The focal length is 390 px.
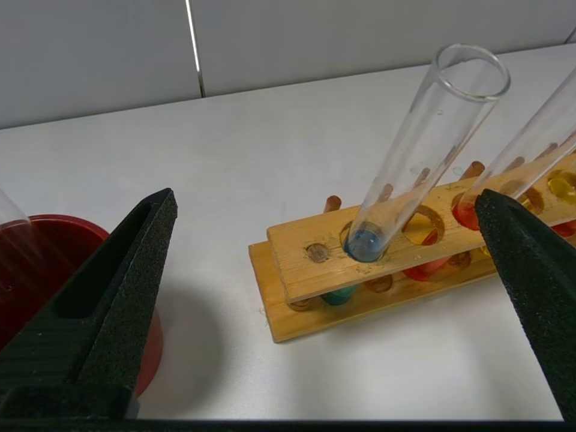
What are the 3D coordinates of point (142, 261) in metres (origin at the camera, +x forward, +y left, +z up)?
(0.097, 0.036, -0.011)

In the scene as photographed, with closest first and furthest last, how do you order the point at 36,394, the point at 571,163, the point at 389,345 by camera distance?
the point at 36,394 → the point at 571,163 → the point at 389,345

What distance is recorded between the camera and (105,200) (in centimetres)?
28.4

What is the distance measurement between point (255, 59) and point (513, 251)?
0.283m

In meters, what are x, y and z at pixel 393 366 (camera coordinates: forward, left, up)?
(0.239, -0.065, -0.093)

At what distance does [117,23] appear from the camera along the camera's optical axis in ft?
0.887

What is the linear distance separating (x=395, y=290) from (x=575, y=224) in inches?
5.32

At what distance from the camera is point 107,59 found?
291mm

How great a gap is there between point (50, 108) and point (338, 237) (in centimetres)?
27.0

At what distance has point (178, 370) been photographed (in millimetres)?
227

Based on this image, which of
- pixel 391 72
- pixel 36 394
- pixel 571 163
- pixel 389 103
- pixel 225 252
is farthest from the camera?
pixel 391 72

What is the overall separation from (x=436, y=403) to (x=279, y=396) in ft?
0.308

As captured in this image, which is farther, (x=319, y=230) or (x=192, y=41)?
(x=192, y=41)

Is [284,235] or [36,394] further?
[284,235]

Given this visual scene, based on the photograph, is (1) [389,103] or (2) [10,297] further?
(1) [389,103]

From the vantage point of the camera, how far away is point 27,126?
0.314m

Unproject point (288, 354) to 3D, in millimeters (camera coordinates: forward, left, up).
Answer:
(237, -1, -85)

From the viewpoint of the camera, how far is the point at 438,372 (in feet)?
0.781

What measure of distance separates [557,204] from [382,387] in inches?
5.59

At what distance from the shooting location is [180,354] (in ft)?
0.762

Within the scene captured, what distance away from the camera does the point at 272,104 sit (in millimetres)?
346

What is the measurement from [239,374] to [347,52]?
0.932ft

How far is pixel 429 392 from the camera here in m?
0.232
